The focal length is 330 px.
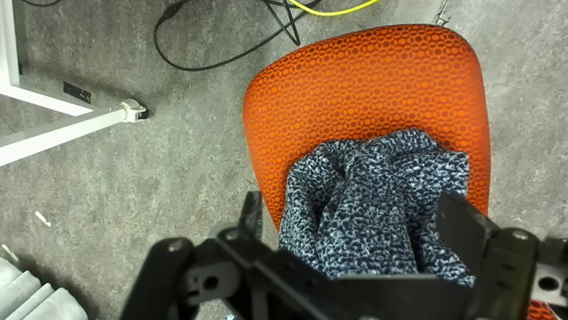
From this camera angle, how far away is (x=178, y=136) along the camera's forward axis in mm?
1405

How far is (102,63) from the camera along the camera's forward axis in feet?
4.517

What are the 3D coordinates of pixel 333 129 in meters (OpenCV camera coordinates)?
(0.076, -0.050, 0.516)

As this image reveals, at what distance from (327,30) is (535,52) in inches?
25.57

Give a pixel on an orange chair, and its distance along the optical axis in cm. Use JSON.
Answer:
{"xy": [377, 94], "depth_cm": 48.8}

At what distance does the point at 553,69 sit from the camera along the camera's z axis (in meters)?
1.009

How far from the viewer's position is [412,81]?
18.51 inches

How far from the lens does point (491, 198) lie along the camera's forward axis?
1.178 m

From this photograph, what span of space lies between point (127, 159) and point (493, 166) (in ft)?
4.947

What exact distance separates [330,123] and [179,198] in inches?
45.93

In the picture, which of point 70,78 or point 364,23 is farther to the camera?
point 70,78

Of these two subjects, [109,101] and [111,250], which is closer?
[109,101]

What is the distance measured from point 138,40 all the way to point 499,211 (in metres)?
1.525

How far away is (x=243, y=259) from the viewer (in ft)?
0.332

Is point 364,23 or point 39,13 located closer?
point 364,23

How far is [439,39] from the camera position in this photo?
450mm

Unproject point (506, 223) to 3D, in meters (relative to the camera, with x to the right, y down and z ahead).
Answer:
(0.812, 0.230, 1.194)

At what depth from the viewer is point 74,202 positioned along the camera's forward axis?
1.680 m
